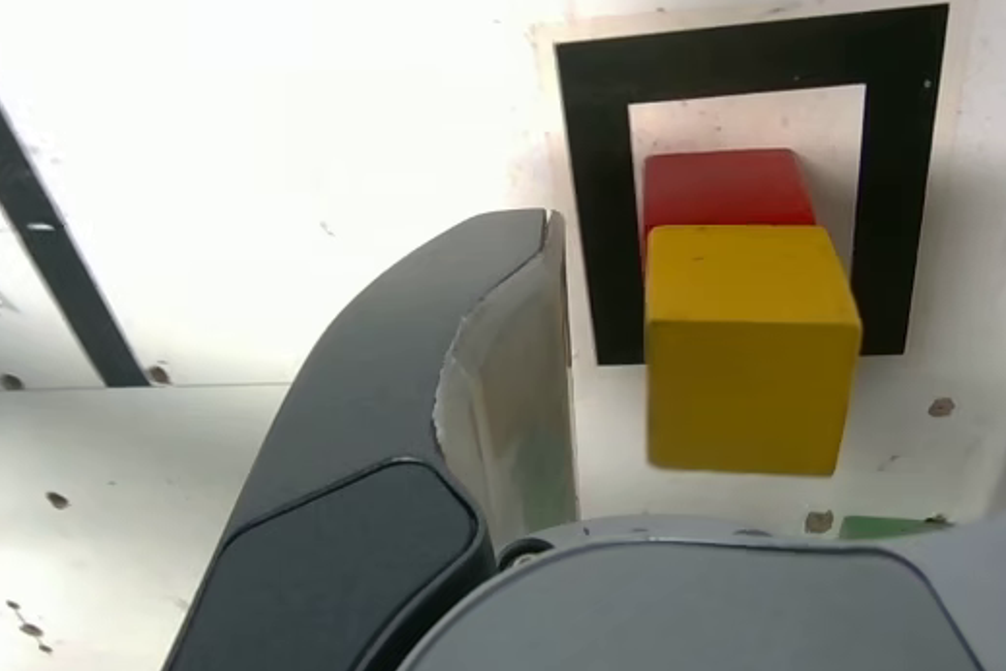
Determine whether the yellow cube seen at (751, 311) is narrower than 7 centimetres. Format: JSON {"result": true}
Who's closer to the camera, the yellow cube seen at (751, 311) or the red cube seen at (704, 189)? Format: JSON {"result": "yellow cube"}
